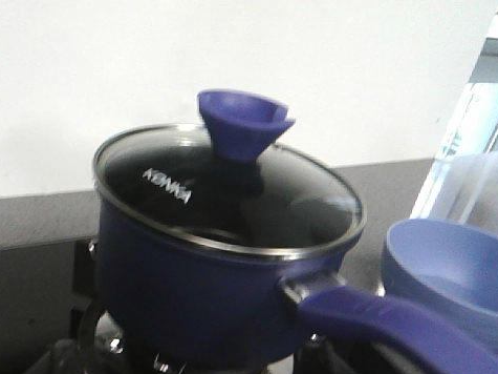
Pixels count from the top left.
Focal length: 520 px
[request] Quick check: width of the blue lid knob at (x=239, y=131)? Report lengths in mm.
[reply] 44
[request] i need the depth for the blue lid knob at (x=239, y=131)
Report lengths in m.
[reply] 0.276
